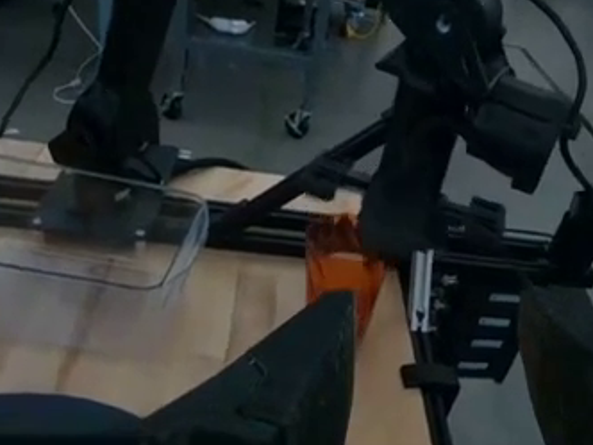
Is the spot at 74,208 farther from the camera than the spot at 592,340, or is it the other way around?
the spot at 74,208

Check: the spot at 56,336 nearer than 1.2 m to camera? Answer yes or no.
yes

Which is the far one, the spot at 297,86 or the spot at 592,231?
the spot at 297,86

